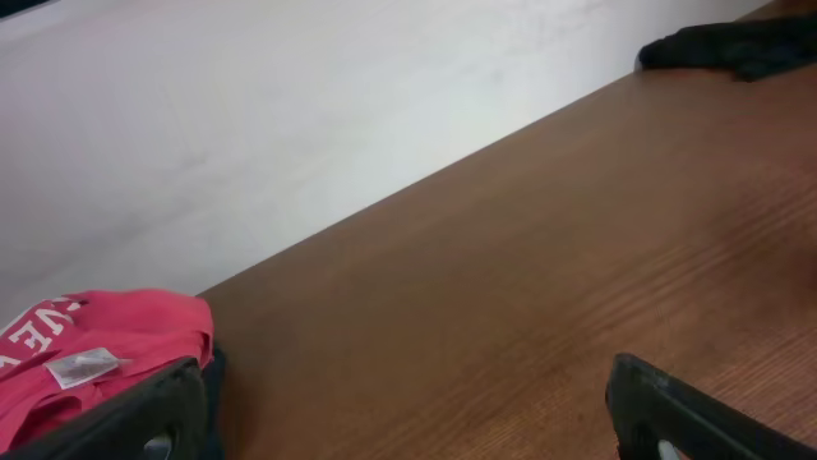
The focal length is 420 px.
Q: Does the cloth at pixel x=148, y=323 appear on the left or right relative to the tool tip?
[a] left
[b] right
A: a
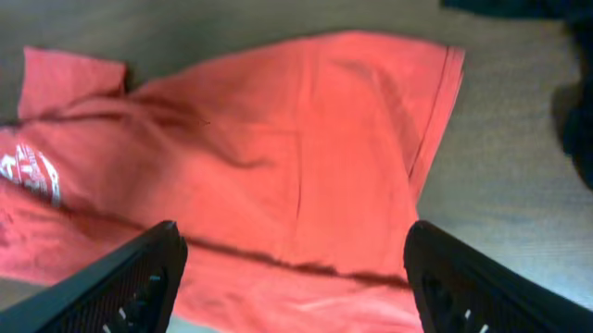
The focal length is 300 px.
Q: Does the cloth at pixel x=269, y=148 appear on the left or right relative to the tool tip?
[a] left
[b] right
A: a
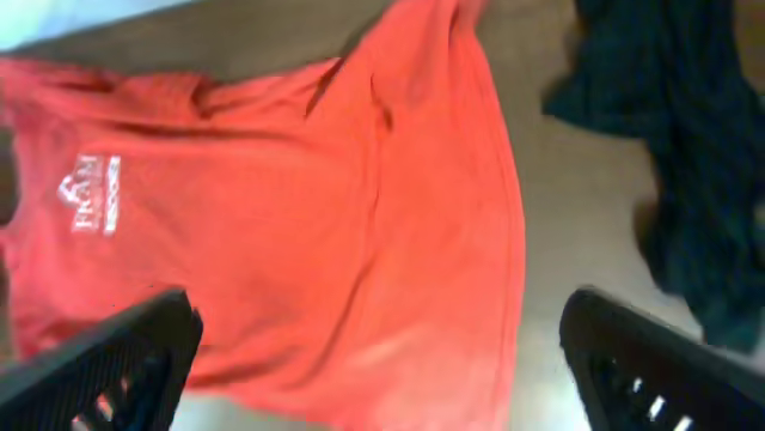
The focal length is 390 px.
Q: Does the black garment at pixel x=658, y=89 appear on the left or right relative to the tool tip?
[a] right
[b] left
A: a
